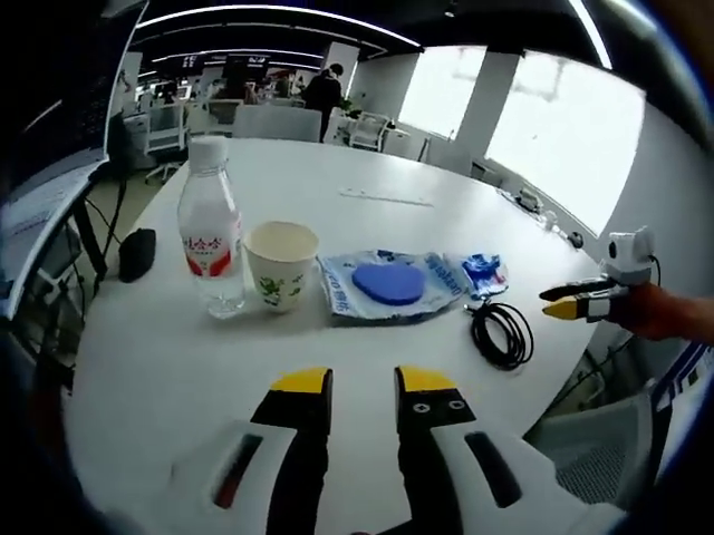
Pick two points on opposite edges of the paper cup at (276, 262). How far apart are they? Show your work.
Actual size: about 9.0 cm
Edge pixels: (266, 305), (286, 222)
Size in the image = sqrt((286 - 266)^2 + (305 - 222)^2) = 85 px
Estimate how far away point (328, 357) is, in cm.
22.0
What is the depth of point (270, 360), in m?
0.20
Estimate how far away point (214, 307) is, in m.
0.20
